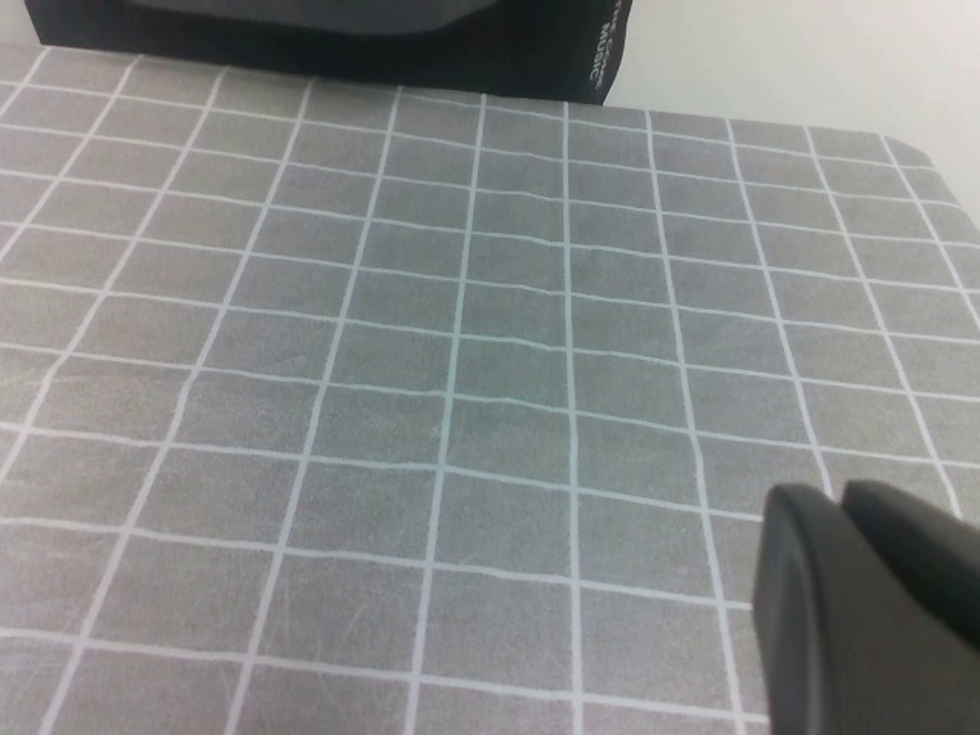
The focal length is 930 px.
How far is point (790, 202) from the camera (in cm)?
63.7
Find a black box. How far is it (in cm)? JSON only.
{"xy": [337, 39], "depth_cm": 66.9}
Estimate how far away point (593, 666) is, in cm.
34.8
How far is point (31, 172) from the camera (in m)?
0.550
